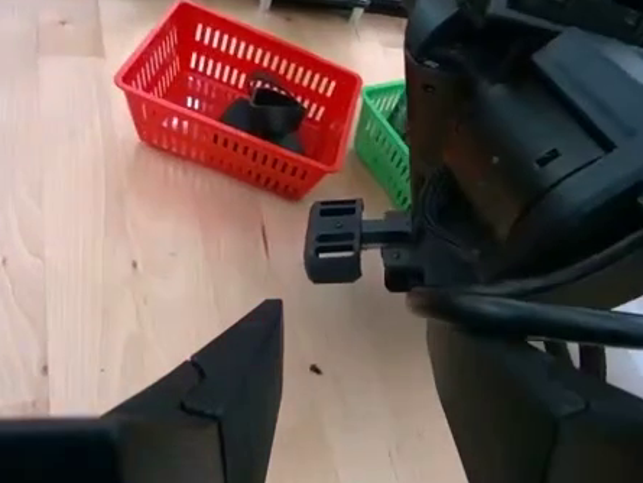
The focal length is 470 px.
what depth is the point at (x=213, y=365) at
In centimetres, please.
7.2 centimetres

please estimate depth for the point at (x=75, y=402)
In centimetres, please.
24.4 centimetres

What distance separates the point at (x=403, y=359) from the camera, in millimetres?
325 millimetres

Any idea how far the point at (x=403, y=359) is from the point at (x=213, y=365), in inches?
10.7 inches

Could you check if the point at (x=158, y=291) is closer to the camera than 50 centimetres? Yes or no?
yes

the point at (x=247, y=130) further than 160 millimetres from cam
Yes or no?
yes

